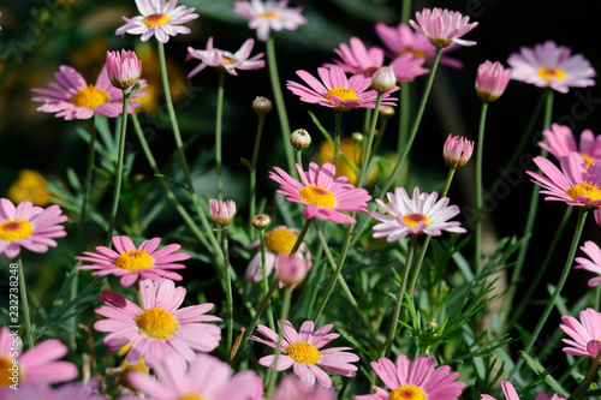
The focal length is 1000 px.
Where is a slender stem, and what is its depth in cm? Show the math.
Pixel: (480, 187)
Edge pixels: (476, 272), (483, 101)
Size in the image = √((483 − 476)² + (272 − 101)²) = 171 px
True size ≈ 6.8 cm
Depth = focal length × true size ÷ size in the image = 1000 × 6.8 ÷ 171 = 39.8 cm
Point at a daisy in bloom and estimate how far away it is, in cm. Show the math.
Pixel: (158, 324)
Edge pixels: (96, 312), (220, 333)
Size in the image = √((220 − 96)² + (333 − 312)²) = 126 px
True size ≈ 3.9 cm
Depth = focal length × true size ÷ size in the image = 1000 × 3.9 ÷ 126 = 31.0 cm
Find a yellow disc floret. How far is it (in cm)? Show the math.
Pixel: (156, 323)
Edge pixels: (136, 320), (178, 327)
Size in the image = √((178 − 136)² + (327 − 320)²) = 43 px
True size ≈ 1.3 cm
Depth = focal length × true size ÷ size in the image = 1000 × 1.3 ÷ 43 = 30.2 cm
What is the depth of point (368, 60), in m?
0.426
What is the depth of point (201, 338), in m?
0.306
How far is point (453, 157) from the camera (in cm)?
34.1
